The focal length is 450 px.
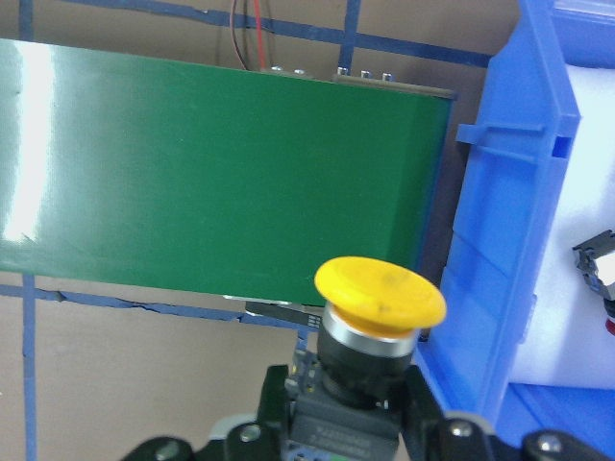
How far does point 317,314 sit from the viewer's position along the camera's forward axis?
12.45 inches

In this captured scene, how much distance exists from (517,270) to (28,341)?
15.68 inches

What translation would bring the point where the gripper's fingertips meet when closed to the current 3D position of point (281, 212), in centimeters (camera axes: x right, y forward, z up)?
(-3.1, 13.6, 6.9)

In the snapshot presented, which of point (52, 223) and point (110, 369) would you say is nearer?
point (52, 223)

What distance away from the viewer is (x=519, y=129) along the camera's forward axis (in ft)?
0.83

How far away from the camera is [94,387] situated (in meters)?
0.41

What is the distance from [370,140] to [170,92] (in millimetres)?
128

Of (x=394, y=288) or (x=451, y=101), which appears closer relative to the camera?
(x=394, y=288)

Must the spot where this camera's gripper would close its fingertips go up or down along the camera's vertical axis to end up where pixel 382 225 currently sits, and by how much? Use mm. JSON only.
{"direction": "up", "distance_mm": 61}

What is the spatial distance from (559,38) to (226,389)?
38.4cm

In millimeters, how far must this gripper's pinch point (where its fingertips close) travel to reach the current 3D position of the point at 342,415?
35

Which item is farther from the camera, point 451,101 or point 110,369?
point 110,369

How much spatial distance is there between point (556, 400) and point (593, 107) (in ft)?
0.77

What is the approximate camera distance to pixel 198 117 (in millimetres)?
280

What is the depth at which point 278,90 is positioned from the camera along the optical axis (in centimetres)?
27.6

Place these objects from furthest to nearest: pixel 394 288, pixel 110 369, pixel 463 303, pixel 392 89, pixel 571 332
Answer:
pixel 110 369, pixel 571 332, pixel 463 303, pixel 392 89, pixel 394 288

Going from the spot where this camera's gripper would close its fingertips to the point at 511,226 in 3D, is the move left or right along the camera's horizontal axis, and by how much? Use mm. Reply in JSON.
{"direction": "right", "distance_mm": 106}

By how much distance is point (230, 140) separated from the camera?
28.4cm

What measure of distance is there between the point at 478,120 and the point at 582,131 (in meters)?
0.07

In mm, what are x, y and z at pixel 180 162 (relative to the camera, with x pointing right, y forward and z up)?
(-83, 287, 43)

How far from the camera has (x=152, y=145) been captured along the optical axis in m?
0.28

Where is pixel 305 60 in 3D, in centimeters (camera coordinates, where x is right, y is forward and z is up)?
(-0.3, 33.8, 12.8)

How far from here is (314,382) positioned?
0.467 feet

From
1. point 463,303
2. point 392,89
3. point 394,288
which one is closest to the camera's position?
point 394,288

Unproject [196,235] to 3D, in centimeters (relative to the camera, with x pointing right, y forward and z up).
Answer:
(-7.6, 29.9, -0.3)

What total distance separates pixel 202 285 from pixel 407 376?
189mm

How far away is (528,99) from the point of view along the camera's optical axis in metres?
0.26
